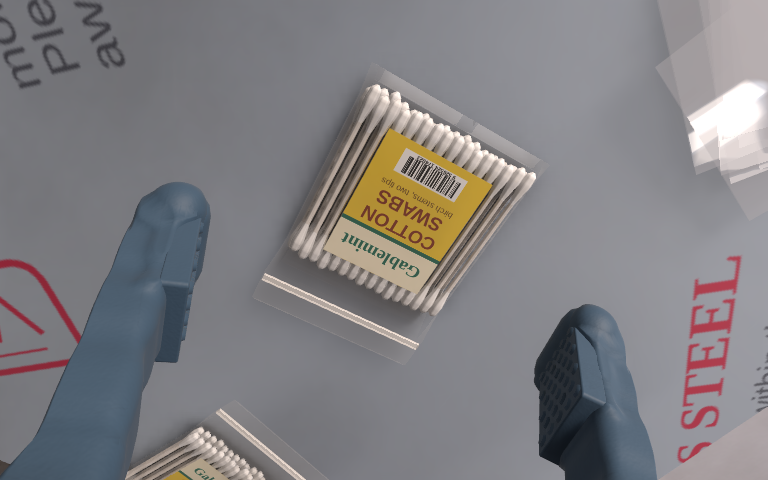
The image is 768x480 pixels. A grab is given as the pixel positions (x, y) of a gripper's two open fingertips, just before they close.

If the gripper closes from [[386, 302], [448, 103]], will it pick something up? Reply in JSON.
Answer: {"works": true}

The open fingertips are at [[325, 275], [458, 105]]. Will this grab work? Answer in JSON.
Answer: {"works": true}

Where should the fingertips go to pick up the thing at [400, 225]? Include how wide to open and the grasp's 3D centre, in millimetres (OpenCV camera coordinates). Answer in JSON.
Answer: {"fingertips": [[303, 156], [497, 256]], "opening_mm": 90, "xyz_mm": [8, -13, 188]}

